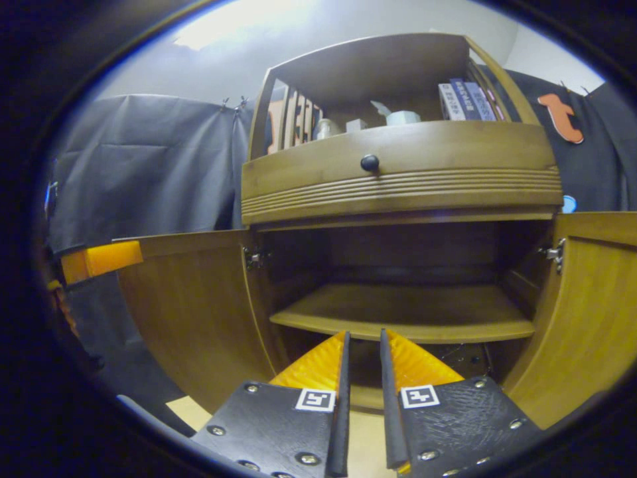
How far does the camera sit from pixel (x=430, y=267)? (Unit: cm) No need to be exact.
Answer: It's roughly 58 cm from the lens.
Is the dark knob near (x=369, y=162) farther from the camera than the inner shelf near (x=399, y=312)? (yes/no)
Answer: No
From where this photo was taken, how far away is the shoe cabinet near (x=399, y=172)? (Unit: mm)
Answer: 258 mm, roughly.
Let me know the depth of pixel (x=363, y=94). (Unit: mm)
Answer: The camera is 637 mm from pixel (x=363, y=94).
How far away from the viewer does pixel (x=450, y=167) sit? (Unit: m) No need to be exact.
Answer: It's about 0.22 m away.
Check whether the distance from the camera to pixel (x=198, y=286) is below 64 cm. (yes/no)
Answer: Yes
